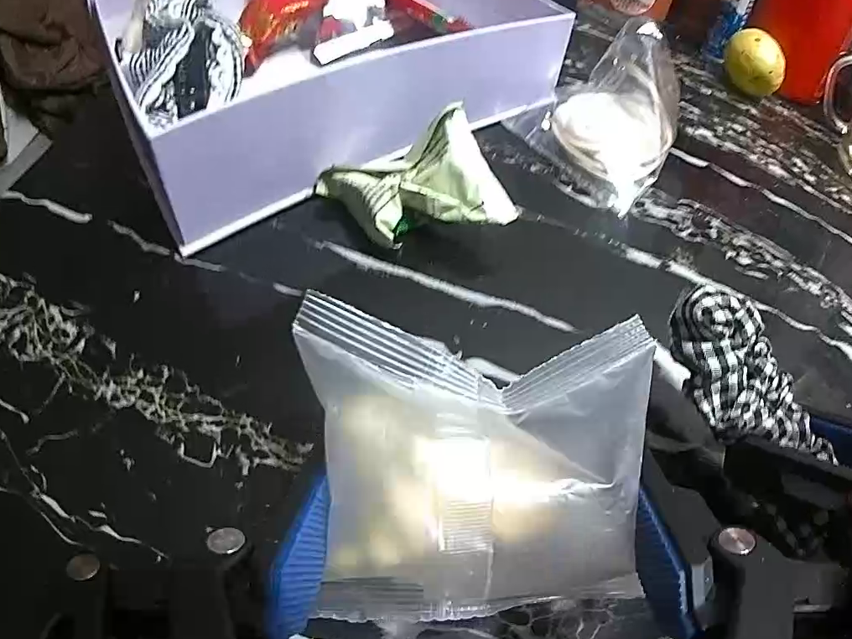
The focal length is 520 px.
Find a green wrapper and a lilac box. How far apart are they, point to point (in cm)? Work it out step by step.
Green wrapper: pixel (446, 182), depth ≈ 19.9 cm
Lilac box: pixel (227, 167), depth ≈ 17.3 cm
Offset across the image ≈ 8.2 cm
Depth offset = 19.9 − 17.3 = 2.6 cm
Straight-line distance = √(offset across the image² + depth offset²) = √(8.2² + 2.6²) = 8.6 cm
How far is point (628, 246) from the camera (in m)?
0.224
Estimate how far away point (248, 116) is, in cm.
16.4
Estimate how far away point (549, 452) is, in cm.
10.8
